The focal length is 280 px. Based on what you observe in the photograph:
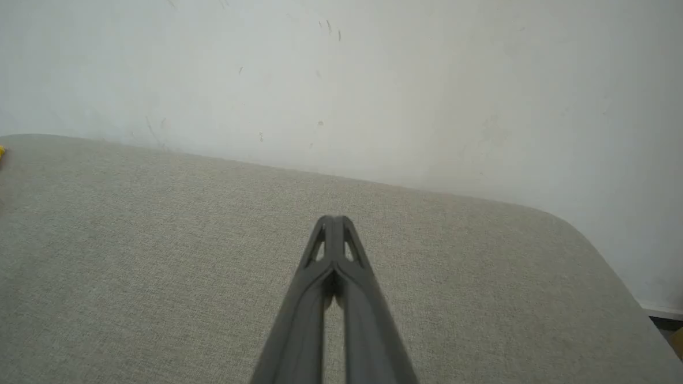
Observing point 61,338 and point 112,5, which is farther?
point 112,5

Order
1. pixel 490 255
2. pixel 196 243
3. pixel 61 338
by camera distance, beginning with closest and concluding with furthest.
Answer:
pixel 61 338 → pixel 196 243 → pixel 490 255

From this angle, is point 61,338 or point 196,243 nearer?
point 61,338

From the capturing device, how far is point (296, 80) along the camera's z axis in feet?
1.644

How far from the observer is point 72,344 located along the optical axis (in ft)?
0.666

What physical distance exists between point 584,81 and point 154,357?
0.620m

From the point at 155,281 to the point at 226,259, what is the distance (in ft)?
0.208

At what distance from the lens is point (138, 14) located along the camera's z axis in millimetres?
485

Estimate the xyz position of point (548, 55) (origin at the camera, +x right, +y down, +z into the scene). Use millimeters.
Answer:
(305, -201, 413)

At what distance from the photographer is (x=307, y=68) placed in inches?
19.19

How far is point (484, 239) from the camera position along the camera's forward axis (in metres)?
0.359

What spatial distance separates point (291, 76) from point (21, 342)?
46.6 cm

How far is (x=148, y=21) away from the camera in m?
0.488

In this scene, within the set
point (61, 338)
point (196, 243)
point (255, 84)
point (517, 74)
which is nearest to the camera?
point (61, 338)

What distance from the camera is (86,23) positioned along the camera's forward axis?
0.509 metres

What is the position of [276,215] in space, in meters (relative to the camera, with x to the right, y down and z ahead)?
(-0.080, 0.029, 0.346)

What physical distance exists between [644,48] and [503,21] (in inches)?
7.94

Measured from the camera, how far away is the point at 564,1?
37.5 cm

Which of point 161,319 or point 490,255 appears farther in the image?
point 490,255

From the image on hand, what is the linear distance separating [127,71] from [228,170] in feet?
1.156

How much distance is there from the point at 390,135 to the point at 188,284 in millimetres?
402

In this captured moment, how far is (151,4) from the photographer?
1.549ft

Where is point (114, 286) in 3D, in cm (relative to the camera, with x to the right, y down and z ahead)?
(-20.1, 8.4, 24.3)
